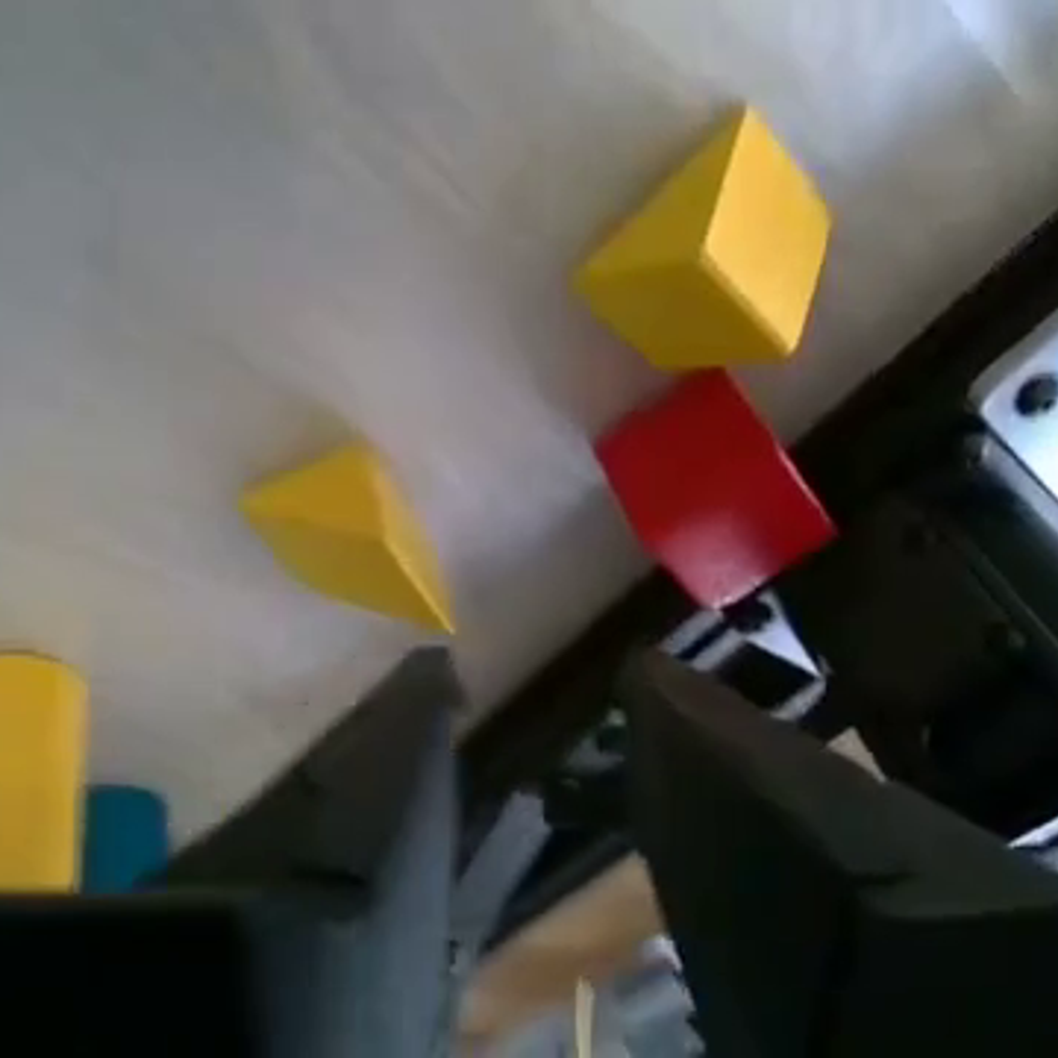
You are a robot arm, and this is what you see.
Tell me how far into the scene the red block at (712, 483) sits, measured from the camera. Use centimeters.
17.1 centimeters
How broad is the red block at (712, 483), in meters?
0.030 meters
